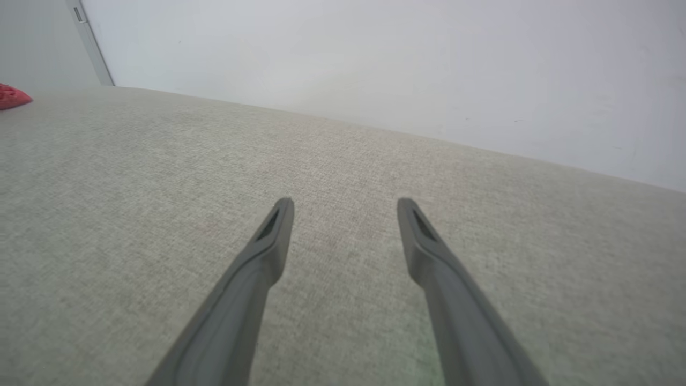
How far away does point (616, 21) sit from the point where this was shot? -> about 295 mm
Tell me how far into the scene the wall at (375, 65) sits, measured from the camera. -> about 439 mm
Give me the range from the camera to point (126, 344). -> about 88 mm
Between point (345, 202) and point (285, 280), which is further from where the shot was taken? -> point (345, 202)
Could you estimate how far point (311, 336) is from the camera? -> about 93 mm
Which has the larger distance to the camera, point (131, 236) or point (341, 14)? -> point (341, 14)
